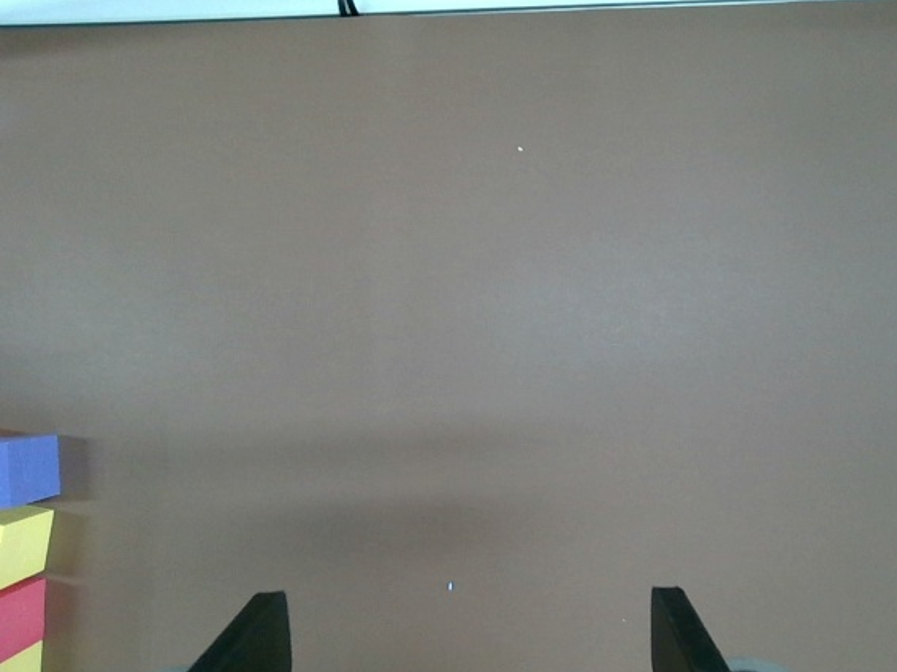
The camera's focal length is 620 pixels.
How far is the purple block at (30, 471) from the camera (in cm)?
57.4
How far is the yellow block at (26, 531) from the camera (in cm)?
59.4
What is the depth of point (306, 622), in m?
0.603
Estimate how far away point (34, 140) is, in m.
0.598
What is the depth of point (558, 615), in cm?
59.8
